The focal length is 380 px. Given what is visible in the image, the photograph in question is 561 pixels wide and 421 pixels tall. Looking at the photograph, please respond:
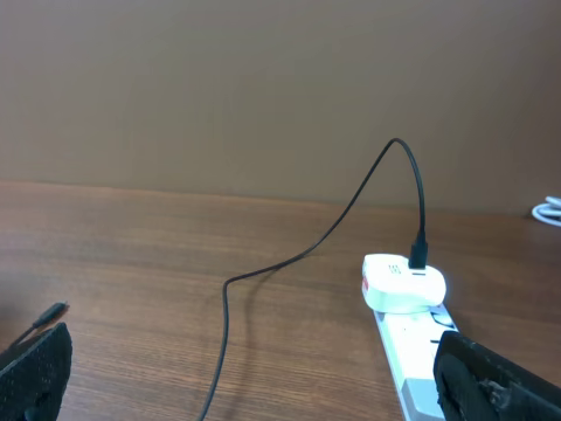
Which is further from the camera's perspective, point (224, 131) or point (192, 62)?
point (224, 131)

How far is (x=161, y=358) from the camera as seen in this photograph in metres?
0.320

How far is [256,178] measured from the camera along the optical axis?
0.631 metres

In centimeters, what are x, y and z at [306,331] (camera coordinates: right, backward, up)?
(2.4, -35.8, -11.3)

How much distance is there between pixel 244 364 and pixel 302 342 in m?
0.058

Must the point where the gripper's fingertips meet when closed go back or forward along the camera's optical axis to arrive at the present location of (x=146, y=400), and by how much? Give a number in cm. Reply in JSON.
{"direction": "forward", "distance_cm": 18.8}

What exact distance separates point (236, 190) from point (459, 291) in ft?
1.208

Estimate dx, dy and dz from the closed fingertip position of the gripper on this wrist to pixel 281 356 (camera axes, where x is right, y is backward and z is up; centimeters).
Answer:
(0.7, -23.5, -9.2)

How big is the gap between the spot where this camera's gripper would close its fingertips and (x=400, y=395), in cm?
24.7

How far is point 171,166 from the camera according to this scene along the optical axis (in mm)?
637

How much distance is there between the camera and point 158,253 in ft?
1.543

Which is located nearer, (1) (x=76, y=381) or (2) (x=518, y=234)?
(1) (x=76, y=381)

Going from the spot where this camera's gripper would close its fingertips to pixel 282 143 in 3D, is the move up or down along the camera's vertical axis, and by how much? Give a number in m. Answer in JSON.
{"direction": "up", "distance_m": 0.141}

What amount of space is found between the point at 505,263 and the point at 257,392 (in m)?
0.353

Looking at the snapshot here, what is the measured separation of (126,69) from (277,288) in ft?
1.368

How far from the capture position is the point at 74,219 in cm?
54.5

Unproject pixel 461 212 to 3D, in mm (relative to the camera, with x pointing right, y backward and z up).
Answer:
(279, -608, -3)

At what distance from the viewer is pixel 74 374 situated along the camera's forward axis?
0.299 metres

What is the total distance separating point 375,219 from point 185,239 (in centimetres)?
28.1

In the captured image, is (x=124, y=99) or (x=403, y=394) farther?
(x=124, y=99)

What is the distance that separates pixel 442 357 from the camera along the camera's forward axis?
9.5cm

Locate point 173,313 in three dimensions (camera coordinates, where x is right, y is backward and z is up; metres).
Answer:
(-0.107, -0.371, -0.103)

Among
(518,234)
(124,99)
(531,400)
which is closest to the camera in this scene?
(531,400)

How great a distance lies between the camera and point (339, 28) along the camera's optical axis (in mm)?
524

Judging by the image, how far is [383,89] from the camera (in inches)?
21.76

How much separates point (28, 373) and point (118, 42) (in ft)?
1.959

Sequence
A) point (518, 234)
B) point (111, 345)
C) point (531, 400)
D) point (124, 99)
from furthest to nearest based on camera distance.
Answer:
point (124, 99), point (518, 234), point (111, 345), point (531, 400)
